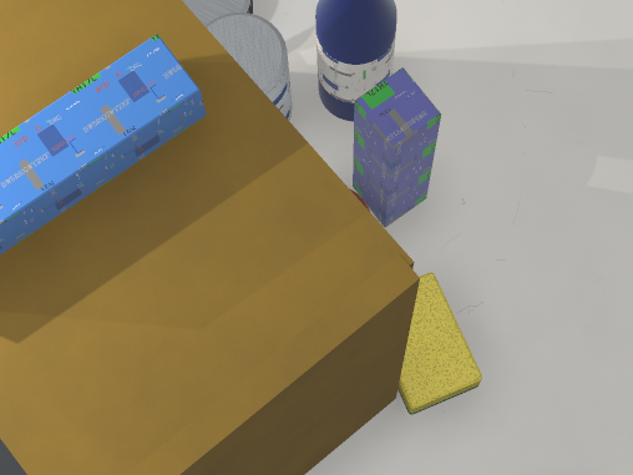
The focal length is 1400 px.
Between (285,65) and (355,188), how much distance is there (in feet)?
0.43

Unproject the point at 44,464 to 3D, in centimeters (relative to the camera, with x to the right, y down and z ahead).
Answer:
(-14.0, 11.6, 71.9)

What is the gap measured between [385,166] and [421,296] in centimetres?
12.8

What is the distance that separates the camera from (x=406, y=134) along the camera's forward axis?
0.95 metres

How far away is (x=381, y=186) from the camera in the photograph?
41.04 inches

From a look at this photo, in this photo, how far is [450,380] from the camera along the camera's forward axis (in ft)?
3.46

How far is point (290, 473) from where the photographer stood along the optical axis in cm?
100.6

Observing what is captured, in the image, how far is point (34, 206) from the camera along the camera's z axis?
72.6 centimetres

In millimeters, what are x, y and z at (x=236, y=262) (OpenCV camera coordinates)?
(-43, 13, 748)

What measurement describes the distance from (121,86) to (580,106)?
52.2 cm

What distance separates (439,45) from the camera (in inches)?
45.95

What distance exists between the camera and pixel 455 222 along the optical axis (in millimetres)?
1123

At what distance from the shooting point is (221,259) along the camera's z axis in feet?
2.46
